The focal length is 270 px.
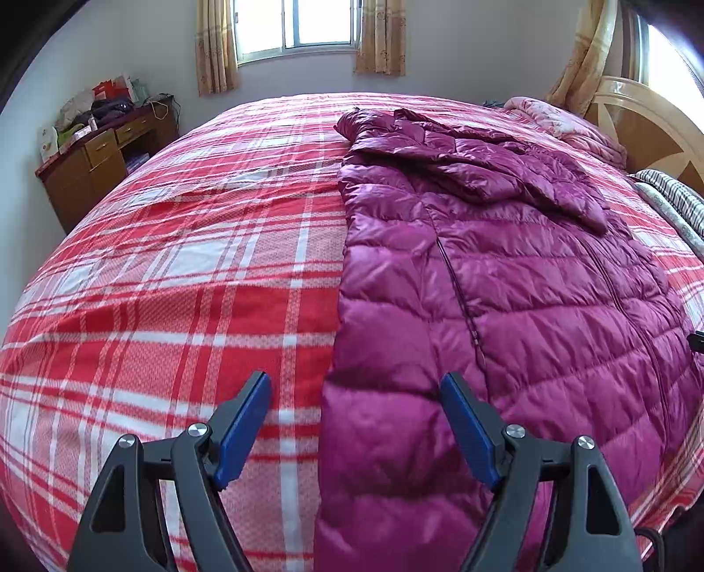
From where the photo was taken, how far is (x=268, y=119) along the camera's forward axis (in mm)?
557

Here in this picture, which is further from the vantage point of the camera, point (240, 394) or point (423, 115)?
point (423, 115)

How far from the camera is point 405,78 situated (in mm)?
1500

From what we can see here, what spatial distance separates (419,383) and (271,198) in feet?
0.708

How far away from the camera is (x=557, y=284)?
0.488 ft

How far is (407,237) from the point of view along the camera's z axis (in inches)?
6.81

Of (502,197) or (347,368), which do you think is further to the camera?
(502,197)

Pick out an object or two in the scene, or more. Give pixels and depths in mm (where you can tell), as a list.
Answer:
- cluttered desk (101, 162)
- bed (185, 273): 164 mm
- headboard (650, 131)
- coat (505, 281): 151 mm
- curtained window (304, 26)
- pink quilt (567, 125)

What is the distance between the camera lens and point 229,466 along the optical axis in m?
0.062

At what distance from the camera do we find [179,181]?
294 mm

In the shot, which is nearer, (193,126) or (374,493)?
(374,493)

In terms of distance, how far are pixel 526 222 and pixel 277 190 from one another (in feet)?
0.784

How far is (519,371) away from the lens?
4.42 inches

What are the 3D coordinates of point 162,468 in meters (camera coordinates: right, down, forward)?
(-0.058, 0.050, 0.054)

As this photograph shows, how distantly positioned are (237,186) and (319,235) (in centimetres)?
15.2

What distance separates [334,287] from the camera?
16.0 centimetres

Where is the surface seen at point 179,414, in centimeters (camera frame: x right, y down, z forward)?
(-8.3, 5.3, 10.1)

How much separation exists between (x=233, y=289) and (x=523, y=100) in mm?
1490
